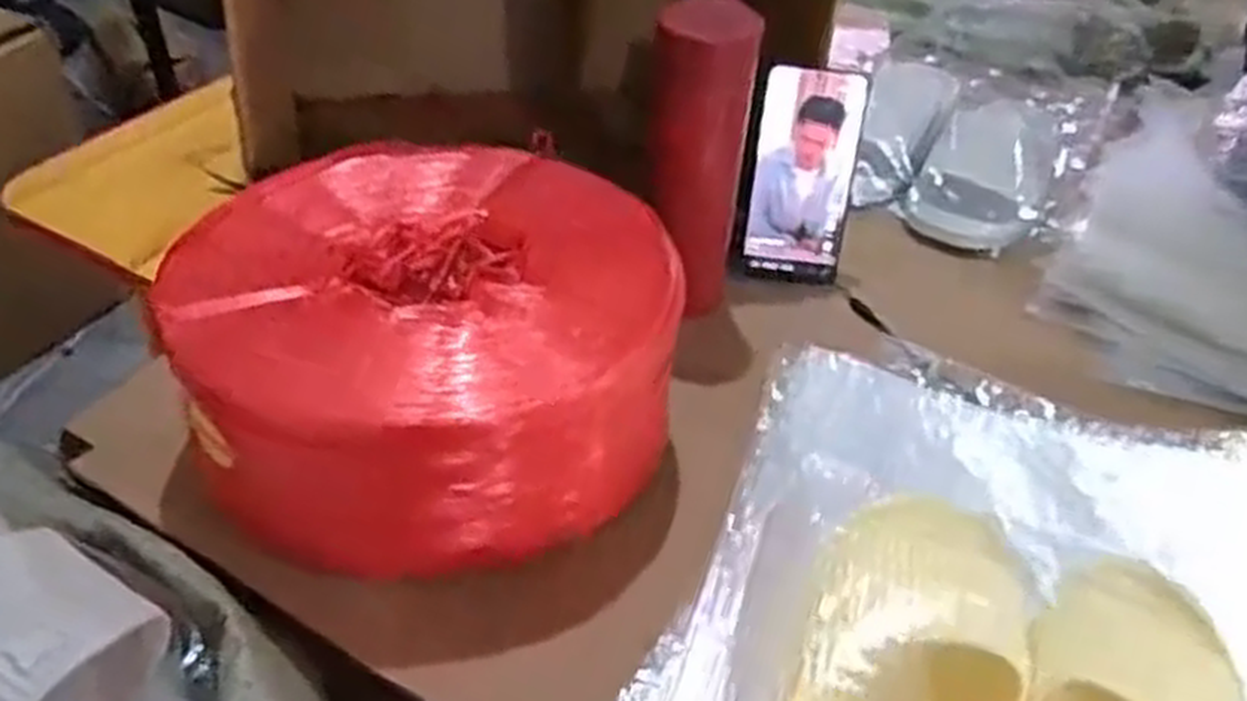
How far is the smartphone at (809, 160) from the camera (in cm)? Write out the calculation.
Edges: (817, 68), (778, 279)
Physical size across the view ≈ 16.0 cm
Apparent size = √((817 − 778)² + (279 − 68)²) = 215 px
Focal length ≈ 1060 px
Distance = focal length × physical size / apparent size = 1060 × 16.0 / 215 = 78.9 cm
